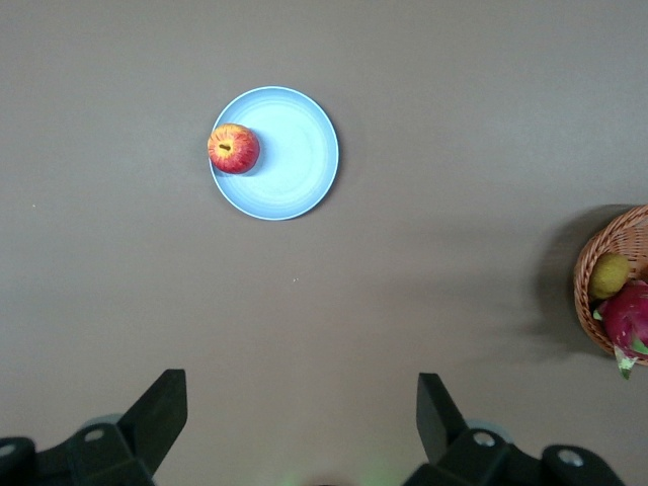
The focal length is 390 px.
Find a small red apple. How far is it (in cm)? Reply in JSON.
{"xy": [233, 146], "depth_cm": 56.1}
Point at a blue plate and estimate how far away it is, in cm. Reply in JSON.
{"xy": [291, 177], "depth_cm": 61.8}
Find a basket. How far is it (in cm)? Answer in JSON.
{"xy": [624, 237], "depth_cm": 57.7}
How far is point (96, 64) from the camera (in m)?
0.611
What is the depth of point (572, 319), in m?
0.641
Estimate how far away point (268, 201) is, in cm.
62.4
